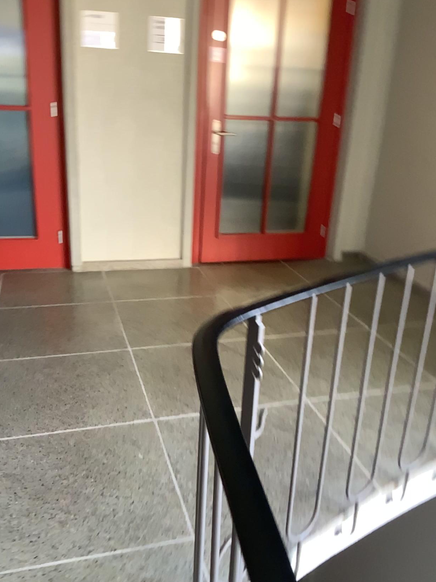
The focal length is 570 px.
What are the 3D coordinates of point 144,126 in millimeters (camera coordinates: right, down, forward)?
(-508, -1128, 3934)

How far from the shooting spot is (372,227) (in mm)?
4645

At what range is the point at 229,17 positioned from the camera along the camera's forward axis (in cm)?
395

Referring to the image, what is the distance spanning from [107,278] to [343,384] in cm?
196

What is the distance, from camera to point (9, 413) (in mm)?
2399

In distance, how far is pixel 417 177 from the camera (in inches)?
160

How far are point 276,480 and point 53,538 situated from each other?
31.6 inches

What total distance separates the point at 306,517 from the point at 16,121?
310 centimetres

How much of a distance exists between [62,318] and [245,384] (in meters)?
2.17

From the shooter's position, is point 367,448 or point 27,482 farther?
point 367,448

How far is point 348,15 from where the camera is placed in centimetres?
408

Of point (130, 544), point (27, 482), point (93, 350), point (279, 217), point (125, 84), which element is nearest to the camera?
point (130, 544)

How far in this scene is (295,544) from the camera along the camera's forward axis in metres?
1.85

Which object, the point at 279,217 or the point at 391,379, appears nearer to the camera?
the point at 391,379

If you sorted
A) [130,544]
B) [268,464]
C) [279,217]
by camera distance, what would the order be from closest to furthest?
[130,544] < [268,464] < [279,217]

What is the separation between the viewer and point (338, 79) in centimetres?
425

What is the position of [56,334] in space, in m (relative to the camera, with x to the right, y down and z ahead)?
(-0.88, 0.24, 3.12)

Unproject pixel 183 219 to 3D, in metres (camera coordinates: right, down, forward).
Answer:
(-0.25, -0.53, 4.25)

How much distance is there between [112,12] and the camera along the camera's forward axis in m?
3.62

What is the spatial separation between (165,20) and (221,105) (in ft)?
2.20

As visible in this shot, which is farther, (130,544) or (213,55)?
(213,55)

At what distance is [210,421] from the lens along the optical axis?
2.87 feet

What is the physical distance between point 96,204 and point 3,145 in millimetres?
705
